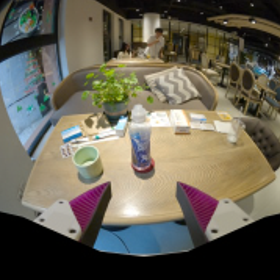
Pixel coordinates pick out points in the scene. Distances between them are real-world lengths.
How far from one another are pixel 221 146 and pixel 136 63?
58.36 inches

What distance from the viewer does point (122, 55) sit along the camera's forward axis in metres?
2.113

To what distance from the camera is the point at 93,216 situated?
8.6 centimetres

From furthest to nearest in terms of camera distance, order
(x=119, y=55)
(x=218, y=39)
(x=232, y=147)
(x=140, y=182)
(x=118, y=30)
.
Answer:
(x=218, y=39), (x=118, y=30), (x=119, y=55), (x=232, y=147), (x=140, y=182)

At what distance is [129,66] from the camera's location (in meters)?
1.552

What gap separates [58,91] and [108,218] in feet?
4.675

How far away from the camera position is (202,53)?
3234 millimetres

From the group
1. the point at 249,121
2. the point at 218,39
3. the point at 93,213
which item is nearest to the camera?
the point at 93,213

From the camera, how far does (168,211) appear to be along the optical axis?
14.72 inches

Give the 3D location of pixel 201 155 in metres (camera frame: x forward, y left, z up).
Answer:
(0.545, -0.261, -0.070)

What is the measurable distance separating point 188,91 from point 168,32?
5.282 metres

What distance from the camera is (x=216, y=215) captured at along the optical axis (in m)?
0.076

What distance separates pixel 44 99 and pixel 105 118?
3.987 ft

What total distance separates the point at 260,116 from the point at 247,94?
2.413 feet

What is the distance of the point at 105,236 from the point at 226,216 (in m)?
1.072

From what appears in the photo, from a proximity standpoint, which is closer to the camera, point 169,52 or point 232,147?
point 232,147

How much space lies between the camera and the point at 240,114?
7.342ft

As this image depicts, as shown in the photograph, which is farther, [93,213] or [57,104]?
[57,104]

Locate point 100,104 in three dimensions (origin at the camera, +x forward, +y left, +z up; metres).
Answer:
(0.638, 0.194, 0.175)

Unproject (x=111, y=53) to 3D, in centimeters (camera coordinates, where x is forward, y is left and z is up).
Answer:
(385.8, 97.6, 286.2)

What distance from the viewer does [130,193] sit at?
429mm

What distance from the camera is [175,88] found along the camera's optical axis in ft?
4.470
